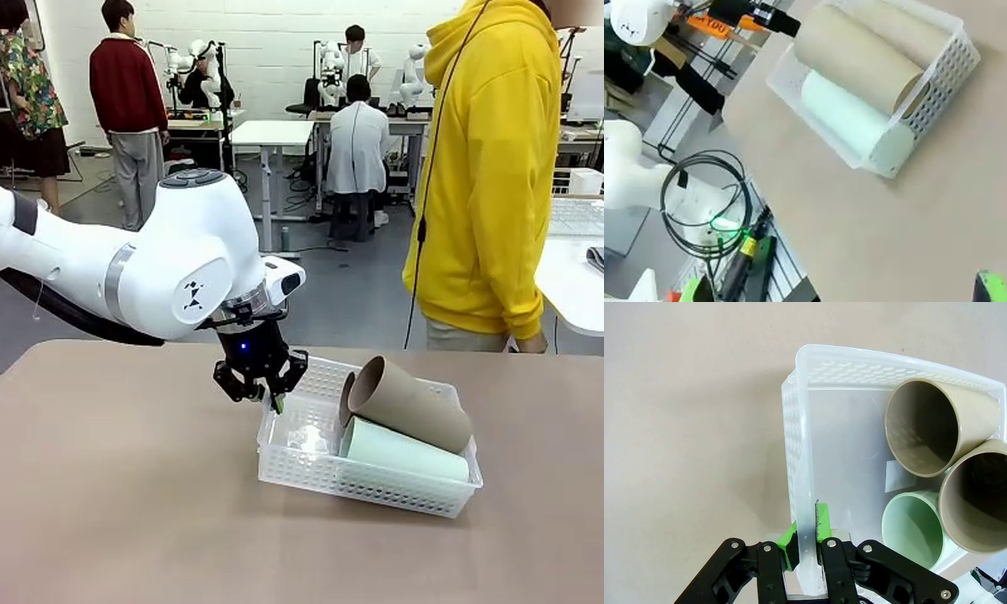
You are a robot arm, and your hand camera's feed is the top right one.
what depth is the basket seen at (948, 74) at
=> 53.9 cm
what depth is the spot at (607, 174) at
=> 97.6 cm
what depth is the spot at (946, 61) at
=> 52.4 cm
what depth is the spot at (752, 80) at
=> 117.9 cm
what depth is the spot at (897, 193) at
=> 57.0 cm
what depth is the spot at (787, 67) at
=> 75.2 cm
